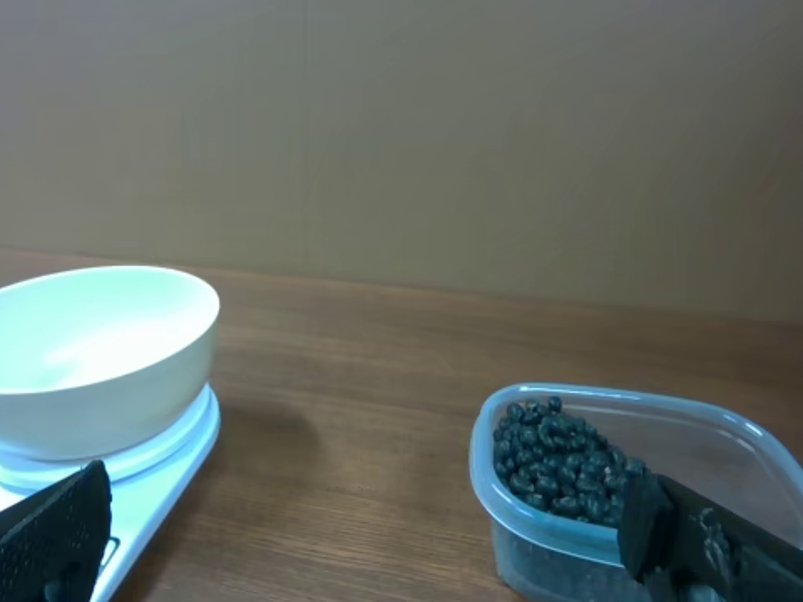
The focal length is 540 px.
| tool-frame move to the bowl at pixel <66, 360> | 225 millimeters to the left, 131 millimeters down and 264 millimeters forward |
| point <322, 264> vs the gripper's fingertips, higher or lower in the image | higher |
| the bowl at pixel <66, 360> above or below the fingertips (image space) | above |
